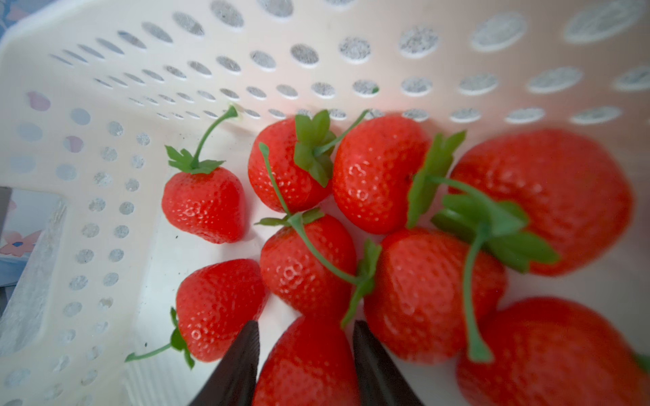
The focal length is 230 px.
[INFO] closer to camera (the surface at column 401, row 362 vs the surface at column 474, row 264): the surface at column 474, row 264
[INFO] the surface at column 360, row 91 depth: 3.1 in
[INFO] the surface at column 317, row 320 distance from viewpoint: 3.2 in
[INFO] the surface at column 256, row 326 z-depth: 3.6 in
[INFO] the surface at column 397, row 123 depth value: 3.1 in
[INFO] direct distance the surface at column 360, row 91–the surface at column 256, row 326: 3.6 in
